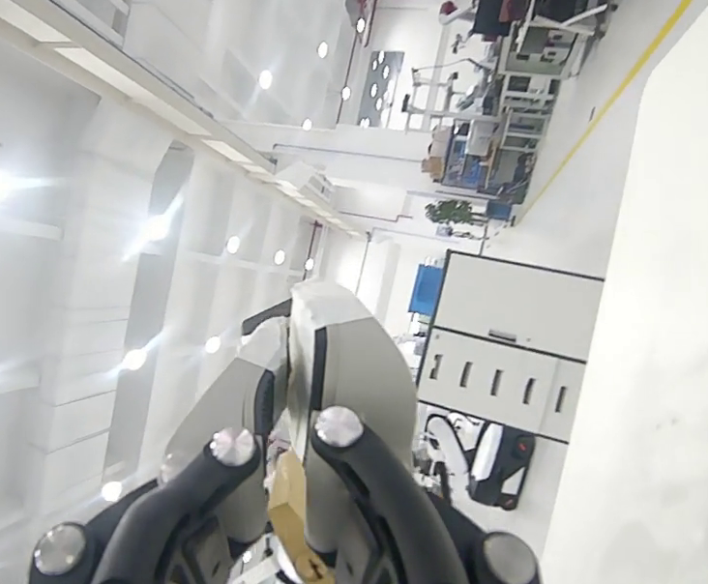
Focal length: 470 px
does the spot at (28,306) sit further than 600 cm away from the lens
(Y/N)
N.
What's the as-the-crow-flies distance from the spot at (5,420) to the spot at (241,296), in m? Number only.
3.843
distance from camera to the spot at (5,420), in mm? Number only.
3631
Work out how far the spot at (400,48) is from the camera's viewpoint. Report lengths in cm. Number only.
775.9
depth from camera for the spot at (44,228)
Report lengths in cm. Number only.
356.9
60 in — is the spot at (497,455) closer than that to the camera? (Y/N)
N.
